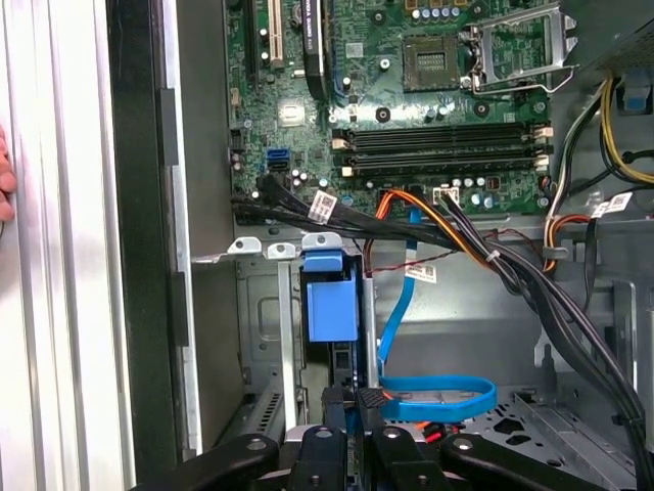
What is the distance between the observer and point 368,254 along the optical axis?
0.863 feet

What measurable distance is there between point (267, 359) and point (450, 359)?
0.495 ft

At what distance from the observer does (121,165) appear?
16.3 cm

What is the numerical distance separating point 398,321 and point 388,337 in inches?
0.46

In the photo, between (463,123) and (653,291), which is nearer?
(653,291)

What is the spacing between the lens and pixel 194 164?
20.2 cm

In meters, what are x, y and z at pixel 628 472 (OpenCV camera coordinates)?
(0.169, 0.123, 0.223)

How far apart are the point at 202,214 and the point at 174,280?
0.065 meters

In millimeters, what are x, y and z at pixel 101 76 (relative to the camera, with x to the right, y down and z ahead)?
(-192, -149, 345)

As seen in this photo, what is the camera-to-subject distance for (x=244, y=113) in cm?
31.8

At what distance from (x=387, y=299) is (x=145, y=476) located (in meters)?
0.216

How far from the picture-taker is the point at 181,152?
0.169 metres

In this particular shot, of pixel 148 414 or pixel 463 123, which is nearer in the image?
pixel 148 414

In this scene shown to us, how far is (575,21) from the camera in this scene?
27.5 centimetres

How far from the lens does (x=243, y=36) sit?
312 mm

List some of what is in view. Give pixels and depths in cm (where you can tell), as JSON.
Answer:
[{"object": "blue flat cable", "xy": [435, 398]}, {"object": "disk", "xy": [333, 306], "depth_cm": 17.8}]

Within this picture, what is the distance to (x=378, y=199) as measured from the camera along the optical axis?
0.306 m

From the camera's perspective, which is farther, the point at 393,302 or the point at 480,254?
the point at 393,302
